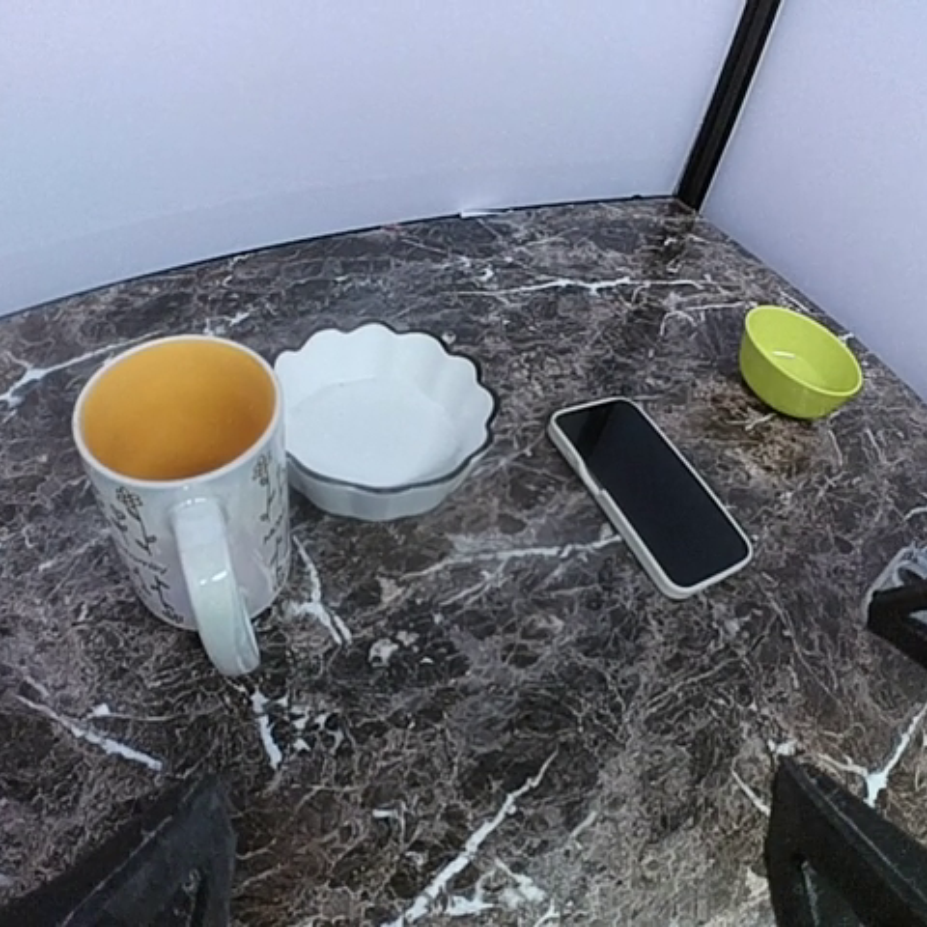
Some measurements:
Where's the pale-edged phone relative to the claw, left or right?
right
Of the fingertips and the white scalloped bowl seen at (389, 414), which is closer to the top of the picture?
the white scalloped bowl seen at (389, 414)
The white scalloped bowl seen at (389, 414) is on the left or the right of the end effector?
left
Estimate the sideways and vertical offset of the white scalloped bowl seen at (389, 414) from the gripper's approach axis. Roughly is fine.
left: 66 millimetres, down: 51 millimetres
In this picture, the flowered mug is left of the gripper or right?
left
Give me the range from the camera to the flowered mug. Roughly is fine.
286 millimetres
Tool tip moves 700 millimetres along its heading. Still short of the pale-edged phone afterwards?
no
